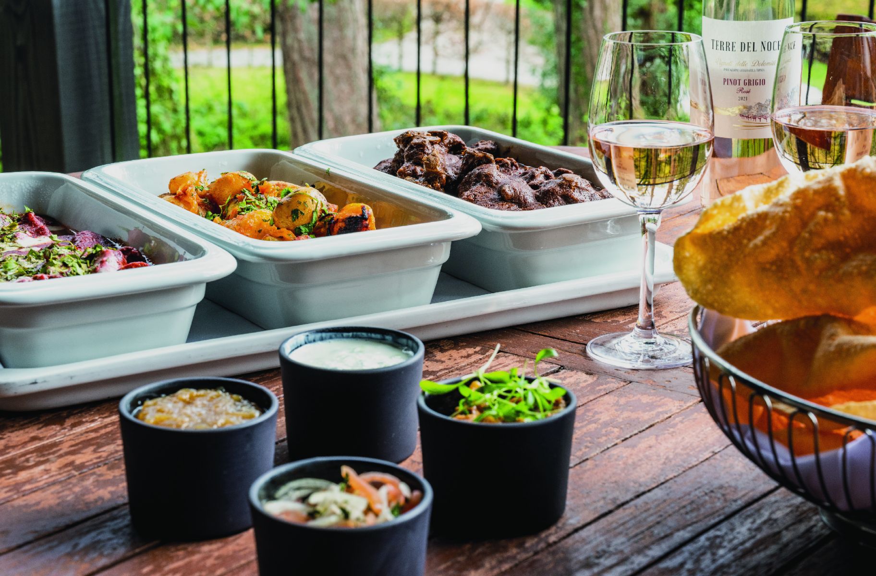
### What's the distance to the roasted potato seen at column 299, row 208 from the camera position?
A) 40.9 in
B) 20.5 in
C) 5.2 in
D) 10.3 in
A

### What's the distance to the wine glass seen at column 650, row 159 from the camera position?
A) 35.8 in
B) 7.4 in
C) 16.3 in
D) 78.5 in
A

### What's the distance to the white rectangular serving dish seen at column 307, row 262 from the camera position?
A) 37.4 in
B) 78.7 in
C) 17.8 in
A

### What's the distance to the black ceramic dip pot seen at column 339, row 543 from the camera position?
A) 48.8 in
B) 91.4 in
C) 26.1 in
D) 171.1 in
C

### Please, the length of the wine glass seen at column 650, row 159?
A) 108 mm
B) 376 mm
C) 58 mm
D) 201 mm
D

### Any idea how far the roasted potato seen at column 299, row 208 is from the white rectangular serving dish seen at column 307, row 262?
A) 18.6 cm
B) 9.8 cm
B

